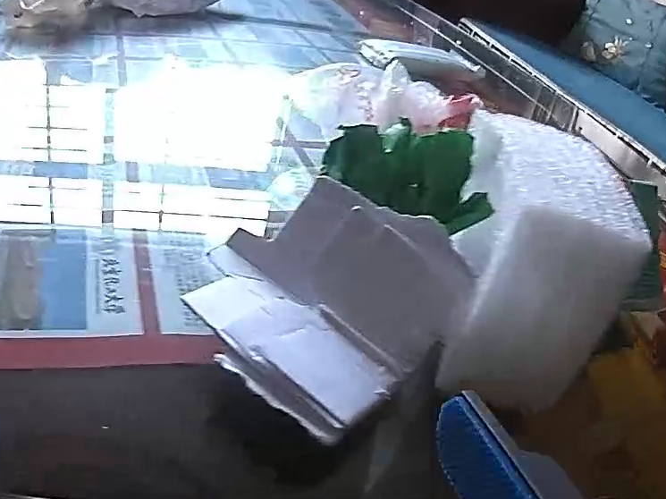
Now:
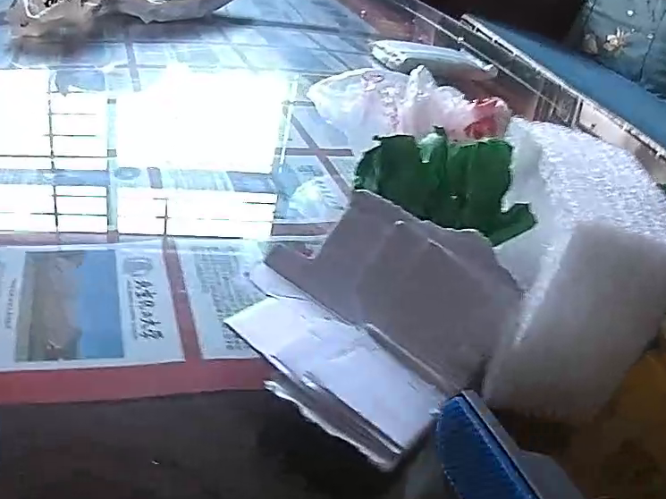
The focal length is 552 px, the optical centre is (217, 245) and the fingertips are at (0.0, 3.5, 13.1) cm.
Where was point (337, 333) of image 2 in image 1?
[289, 311]
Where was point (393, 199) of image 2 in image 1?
[354, 186]
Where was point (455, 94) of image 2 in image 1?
[430, 89]
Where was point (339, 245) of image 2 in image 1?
[297, 229]
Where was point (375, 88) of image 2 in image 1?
[351, 82]
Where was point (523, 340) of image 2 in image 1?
[473, 325]
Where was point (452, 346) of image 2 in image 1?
[404, 329]
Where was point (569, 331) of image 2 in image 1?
[520, 318]
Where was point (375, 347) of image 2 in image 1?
[327, 327]
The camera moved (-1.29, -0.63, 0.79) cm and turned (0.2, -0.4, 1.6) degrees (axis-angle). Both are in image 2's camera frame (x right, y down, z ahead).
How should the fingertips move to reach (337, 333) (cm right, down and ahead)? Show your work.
Match in image 1: (289, 311)
Lens distortion: small
Without the rotation = (289, 311) rotated by (-0.2, 0.4, -1.6) degrees = (295, 311)
Disparity in x = 295 - 337 = -42 px
Pixels from centre = 295 - 217 = 78 px
Depth = (focal length * move right - pixels from centre * move ahead) / disparity = (552 * (-1.29) - 78 * 0.79) / (-42) = (-712.08 - 61.62) / (-42) = -773.7 / (-42) = 18.4 cm
Right of the camera = (x - centre x) * depth / focal length = (337 - 217) * 18.4 / 552 = 4.0 cm
Down from the camera = (y - centre y) * depth / focal length = (333 - 245) * 18.4 / 552 = 2.9 cm
Offset = (right, down, depth) - fingertips = (4.0, 2.9, 18.4) - (0.0, 3.5, 13.1) = (4.0, -0.6, 5.3) cm
Between the fingers? no
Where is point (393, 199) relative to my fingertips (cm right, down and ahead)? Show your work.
Match in image 1: (354, 186)
Lens distortion: too large to triangulate
Depth ≈ 21.2 cm
Right of the camera ≈ 7.0 cm
Down from the camera ≈ -1.8 cm
Offset = (right, down, depth) - fingertips = (7.0, -1.8, 21.2) - (0.0, 3.5, 13.1) = (7.0, -5.3, 8.1) cm
Between the fingers? no
